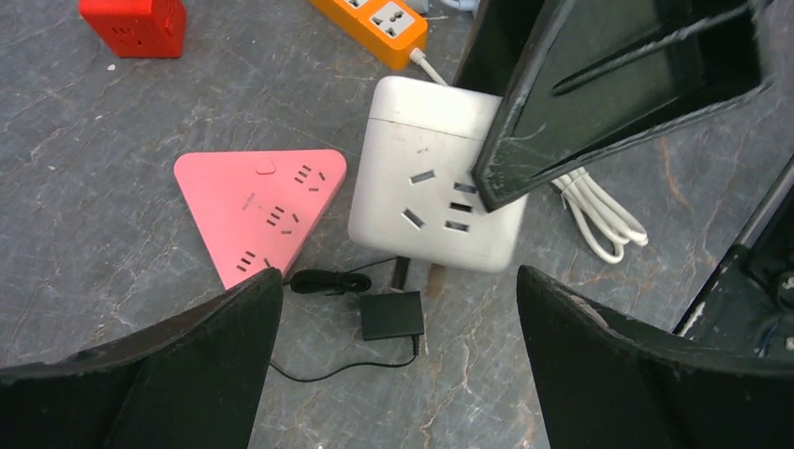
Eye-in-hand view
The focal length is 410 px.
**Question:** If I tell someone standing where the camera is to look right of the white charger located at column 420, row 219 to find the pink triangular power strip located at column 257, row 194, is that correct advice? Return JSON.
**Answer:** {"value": "no"}

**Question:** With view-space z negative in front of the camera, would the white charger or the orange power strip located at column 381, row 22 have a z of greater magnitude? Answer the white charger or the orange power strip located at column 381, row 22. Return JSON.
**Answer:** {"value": "the orange power strip"}

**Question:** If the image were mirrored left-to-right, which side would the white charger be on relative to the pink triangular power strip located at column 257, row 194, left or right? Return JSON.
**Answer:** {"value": "left"}

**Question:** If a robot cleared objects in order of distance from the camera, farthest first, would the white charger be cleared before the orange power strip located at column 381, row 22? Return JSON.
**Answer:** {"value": "no"}

